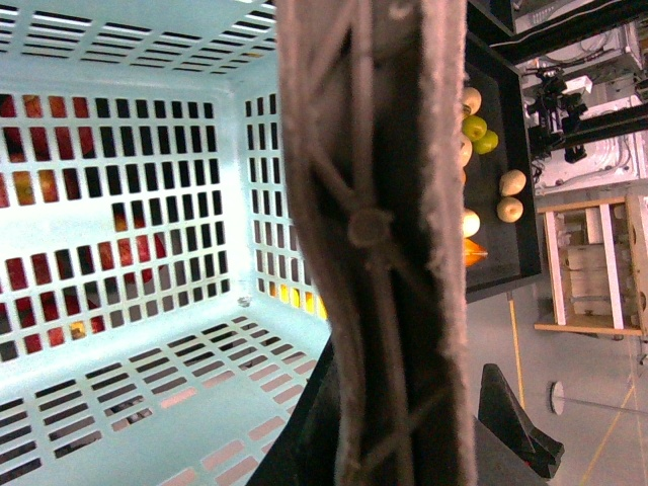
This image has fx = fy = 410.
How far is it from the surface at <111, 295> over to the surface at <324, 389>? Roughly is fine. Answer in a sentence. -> The distance from the surface at <111, 295> to the surface at <324, 389> is 269mm.
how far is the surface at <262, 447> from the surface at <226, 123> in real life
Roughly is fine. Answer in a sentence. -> The straight-line distance between the surface at <226, 123> and the surface at <262, 447> is 242mm.
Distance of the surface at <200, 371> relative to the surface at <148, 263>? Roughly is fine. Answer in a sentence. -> The direct distance between the surface at <148, 263> and the surface at <200, 371> works out to 90mm.
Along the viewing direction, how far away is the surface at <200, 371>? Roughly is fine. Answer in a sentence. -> From the viewpoint of this photo, the surface at <200, 371> is 290mm away.
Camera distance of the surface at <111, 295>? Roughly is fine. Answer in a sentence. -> The estimated depth of the surface at <111, 295> from the camera is 299mm.
